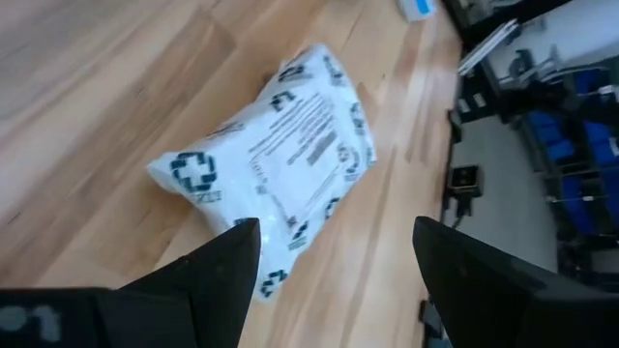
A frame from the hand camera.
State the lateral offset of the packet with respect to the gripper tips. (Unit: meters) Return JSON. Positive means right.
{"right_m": -0.036}
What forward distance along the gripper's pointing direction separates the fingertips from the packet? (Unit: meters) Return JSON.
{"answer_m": 0.092}
